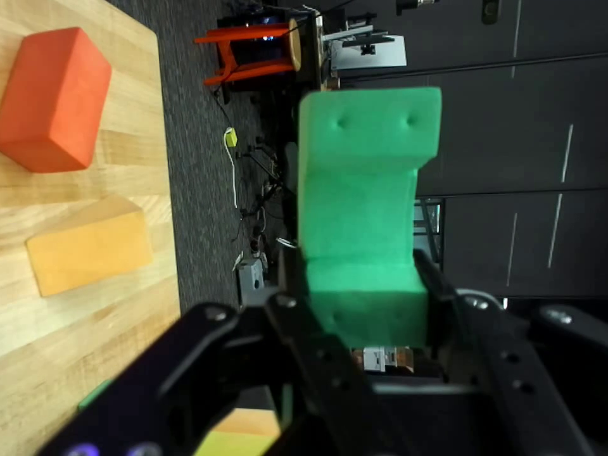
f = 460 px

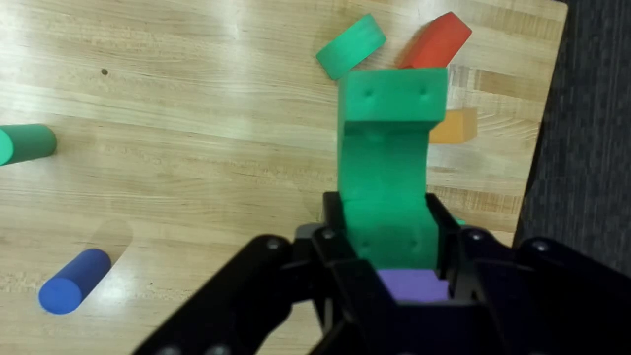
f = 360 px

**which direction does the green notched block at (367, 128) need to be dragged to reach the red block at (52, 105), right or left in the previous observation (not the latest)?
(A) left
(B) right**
A

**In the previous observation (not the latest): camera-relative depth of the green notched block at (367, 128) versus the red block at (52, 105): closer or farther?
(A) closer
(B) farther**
A

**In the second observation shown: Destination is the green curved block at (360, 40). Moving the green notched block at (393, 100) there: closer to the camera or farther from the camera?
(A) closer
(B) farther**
B

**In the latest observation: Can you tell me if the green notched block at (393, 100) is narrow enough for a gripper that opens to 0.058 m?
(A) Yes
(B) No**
A

